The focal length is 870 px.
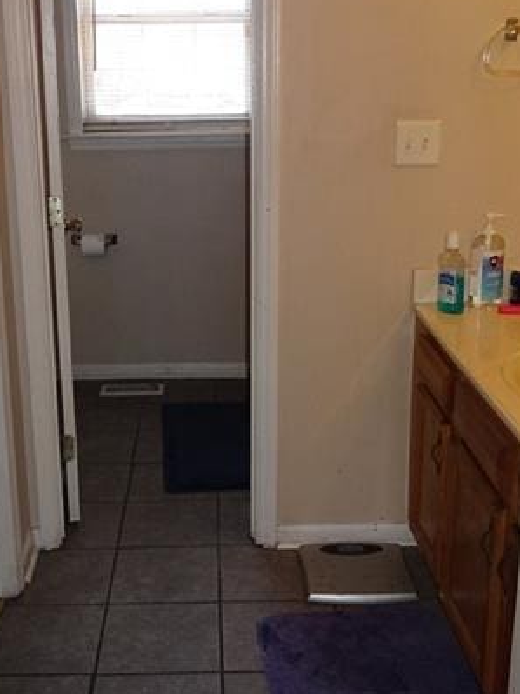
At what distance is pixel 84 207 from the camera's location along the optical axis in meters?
4.15

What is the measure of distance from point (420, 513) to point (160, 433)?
4.70 feet

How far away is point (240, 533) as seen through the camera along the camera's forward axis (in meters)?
2.94

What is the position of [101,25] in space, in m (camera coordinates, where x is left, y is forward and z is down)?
(0.73, 3.93, -1.48)

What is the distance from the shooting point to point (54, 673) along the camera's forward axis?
2213mm

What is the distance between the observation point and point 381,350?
105 inches

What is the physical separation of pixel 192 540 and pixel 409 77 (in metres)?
1.60

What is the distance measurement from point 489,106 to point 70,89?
218 cm

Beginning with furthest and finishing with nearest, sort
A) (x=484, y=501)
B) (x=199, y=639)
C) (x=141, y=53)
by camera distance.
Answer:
(x=141, y=53) → (x=199, y=639) → (x=484, y=501)

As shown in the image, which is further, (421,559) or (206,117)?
(206,117)

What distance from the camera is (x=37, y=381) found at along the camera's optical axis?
265 centimetres

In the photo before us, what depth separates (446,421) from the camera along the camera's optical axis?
7.51 ft

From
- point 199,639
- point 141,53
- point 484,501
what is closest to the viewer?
point 484,501

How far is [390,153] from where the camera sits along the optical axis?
252cm

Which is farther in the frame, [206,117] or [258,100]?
[206,117]

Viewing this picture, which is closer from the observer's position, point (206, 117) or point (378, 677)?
point (378, 677)

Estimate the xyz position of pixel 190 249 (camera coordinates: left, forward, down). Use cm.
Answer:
(34, 422, -48)

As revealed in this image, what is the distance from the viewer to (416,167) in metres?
2.53

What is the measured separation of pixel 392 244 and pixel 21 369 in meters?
1.18

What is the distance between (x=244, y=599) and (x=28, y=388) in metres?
0.91

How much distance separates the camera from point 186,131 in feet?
13.3

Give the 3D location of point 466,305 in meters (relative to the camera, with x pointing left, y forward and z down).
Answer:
(-0.59, 2.55, -0.12)

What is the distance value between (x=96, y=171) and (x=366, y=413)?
2.04 metres
